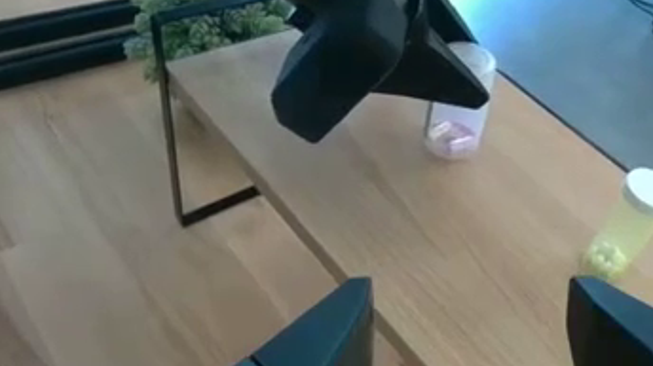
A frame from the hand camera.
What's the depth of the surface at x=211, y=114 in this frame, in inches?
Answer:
Along the camera's viewing axis, the surface at x=211, y=114 is 14.2 inches out.
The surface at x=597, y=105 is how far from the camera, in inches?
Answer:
From the look of it, the surface at x=597, y=105 is 82.4 inches from the camera.
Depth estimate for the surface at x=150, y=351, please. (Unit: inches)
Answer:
The distance from the camera to the surface at x=150, y=351 is 16.3 inches.
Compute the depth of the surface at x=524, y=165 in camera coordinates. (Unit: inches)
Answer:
The distance from the camera to the surface at x=524, y=165 comes out to 14.1 inches.
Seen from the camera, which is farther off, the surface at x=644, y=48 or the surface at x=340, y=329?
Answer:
In this photo, of the surface at x=644, y=48 and the surface at x=340, y=329, the more distant one is the surface at x=644, y=48.
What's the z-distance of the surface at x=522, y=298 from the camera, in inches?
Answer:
In this image, the depth of the surface at x=522, y=298 is roughly 11.4 inches.
